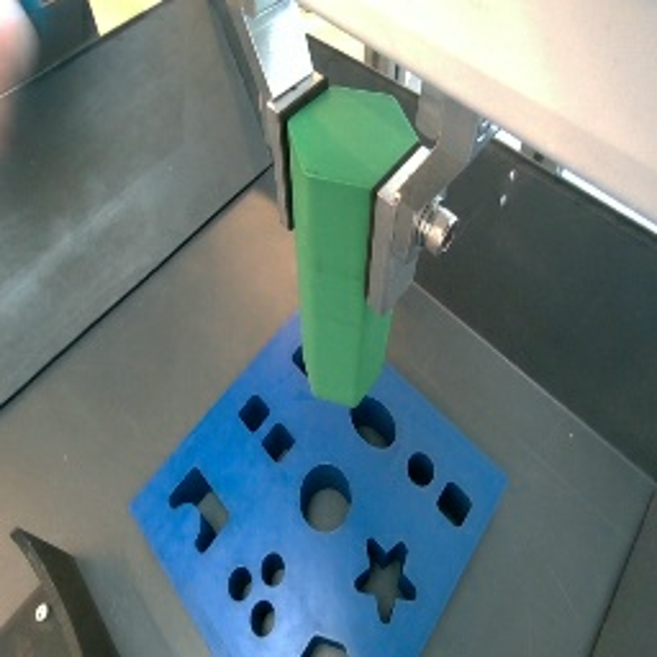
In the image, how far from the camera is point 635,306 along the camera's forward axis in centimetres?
31.5

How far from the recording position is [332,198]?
0.116 m

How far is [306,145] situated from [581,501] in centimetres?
38.2

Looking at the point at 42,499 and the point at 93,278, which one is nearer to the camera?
the point at 42,499

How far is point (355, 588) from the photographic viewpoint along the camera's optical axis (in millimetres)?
301

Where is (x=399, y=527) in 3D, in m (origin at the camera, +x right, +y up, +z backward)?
(0.062, -0.119, -0.318)

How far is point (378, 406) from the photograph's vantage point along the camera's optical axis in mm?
373

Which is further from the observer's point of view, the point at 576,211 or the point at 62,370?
the point at 62,370

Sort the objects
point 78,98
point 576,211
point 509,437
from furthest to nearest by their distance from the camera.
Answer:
point 78,98 → point 509,437 → point 576,211

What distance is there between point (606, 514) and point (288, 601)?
0.954 feet

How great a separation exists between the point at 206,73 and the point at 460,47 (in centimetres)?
53.1

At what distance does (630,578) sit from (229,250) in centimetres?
48.1

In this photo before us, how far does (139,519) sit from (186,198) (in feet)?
1.043

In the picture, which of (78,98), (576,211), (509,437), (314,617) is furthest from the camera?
(78,98)

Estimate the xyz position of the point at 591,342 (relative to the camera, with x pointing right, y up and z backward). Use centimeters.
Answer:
(24.1, -1.0, -35.4)

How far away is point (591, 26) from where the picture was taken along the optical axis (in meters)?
0.057

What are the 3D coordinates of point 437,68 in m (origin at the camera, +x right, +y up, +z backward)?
(0.022, 0.038, -0.077)

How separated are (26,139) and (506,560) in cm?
57.8

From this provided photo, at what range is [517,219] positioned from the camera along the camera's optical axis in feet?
1.159

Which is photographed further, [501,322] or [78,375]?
[78,375]

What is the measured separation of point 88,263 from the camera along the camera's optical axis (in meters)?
0.477

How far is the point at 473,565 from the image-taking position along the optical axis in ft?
1.138

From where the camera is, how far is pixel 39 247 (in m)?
0.451
